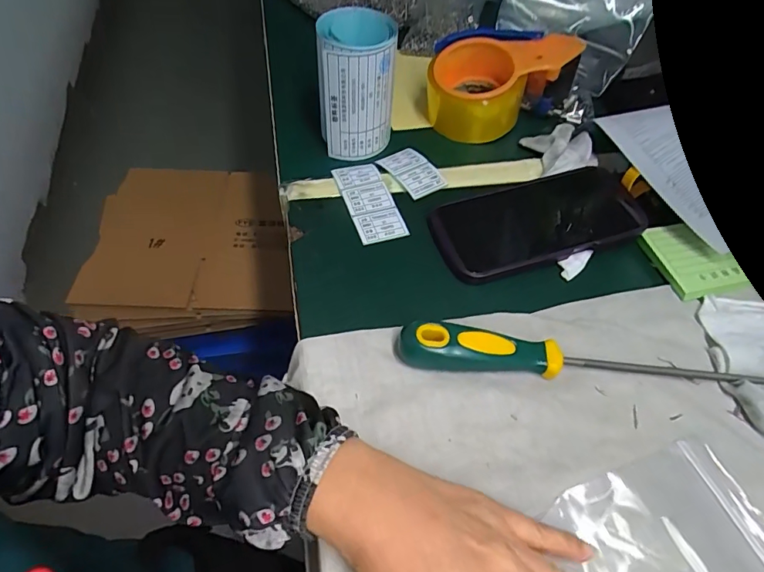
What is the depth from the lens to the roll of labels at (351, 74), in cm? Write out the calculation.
Opposite edges: (356, 6), (356, 161)
Physical size parallel to the image plane ≈ 14.0 cm
Size in pixels = 161 - 6 = 155 px
Focal length ≈ 470 px
Depth = focal length × physical size / size in pixels = 470 × 14.0 / 155 = 42.5 cm
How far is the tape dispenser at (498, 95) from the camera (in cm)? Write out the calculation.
Opposite edges: (426, 82), (575, 75)
Physical size parallel to the image plane ≈ 14.8 cm
Size in pixels = √((575 - 426)² + (82 - 75)²) = 149 px
Depth = focal length × physical size / size in pixels = 470 × 14.8 / 149 = 46.7 cm
